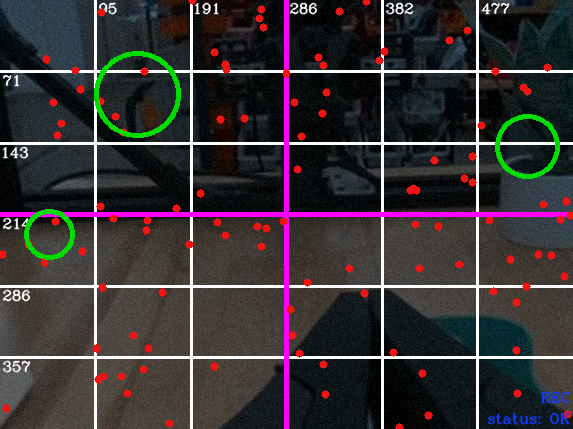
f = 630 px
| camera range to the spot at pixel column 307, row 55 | 56.9 cm |
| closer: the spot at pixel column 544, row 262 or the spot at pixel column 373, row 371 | the spot at pixel column 373, row 371 |
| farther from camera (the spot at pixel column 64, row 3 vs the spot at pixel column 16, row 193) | the spot at pixel column 64, row 3 |
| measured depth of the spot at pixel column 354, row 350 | 7.9 cm |
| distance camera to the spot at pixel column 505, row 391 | 6.8 cm |
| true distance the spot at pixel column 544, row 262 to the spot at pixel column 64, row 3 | 501.5 cm |
